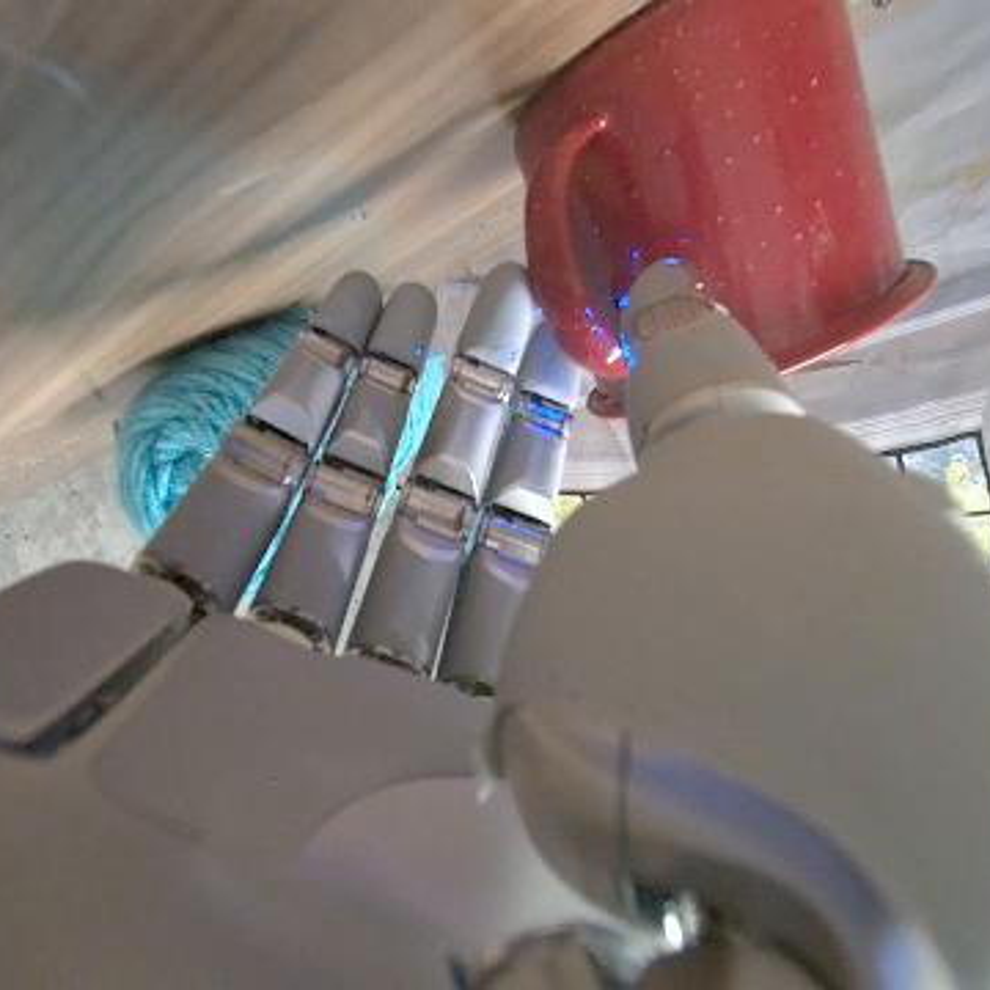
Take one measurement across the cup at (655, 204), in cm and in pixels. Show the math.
Physical size ≈ 8.2 cm
Opposite edges: (528, 243), (876, 138)
Size in the image = √((876 − 528)² + (243 − 138)²) = 363 px
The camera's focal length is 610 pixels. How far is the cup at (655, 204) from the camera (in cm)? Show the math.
Distance = focal length × physical size / size in the image = 610 × 8.2 / 363 = 13.8 cm
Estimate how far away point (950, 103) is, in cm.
43.5
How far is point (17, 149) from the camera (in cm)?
6.9
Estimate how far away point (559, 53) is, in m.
0.133
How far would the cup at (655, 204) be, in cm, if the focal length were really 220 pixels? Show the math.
Distance = focal length × physical size / size in the image = 220 × 8.2 / 363 = 5.0 cm
